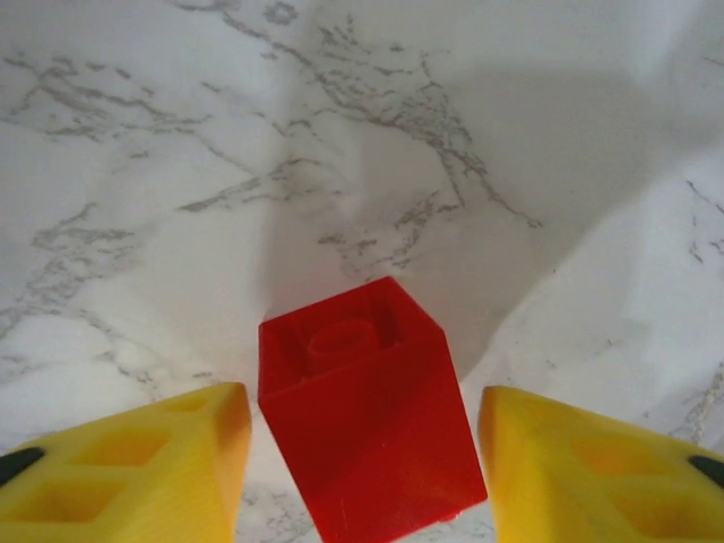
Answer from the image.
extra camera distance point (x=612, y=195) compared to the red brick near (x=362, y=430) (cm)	3
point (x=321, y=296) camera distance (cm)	10
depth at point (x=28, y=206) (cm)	8
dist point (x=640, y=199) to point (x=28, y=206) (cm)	13
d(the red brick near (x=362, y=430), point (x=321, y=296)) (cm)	3
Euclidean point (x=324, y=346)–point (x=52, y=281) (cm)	6
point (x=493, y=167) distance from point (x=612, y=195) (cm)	3
